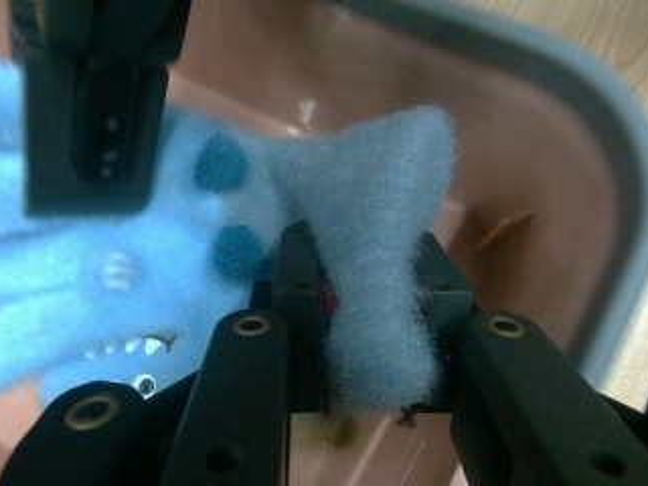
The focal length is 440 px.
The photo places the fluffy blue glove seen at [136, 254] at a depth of 0.107 m.
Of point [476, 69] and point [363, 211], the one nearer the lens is point [363, 211].
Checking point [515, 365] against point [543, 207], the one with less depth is point [515, 365].
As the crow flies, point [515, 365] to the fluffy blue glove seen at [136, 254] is 0.087 m.
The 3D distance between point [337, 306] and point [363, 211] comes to 0.019 m.
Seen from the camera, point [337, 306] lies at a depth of 0.081 m.
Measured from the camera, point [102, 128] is 0.082 m away.
